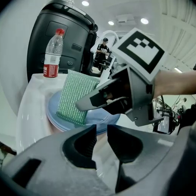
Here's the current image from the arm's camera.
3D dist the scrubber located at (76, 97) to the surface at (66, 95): 1.1in.
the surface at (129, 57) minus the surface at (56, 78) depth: -6.3in.
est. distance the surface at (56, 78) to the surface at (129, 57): 11.2in.
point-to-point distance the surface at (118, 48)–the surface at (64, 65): 22.1in.
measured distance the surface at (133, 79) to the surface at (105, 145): 6.2in.
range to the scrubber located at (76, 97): 5.7in.
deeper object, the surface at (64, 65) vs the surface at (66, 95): The surface at (64, 65).
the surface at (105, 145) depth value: 4.7in.
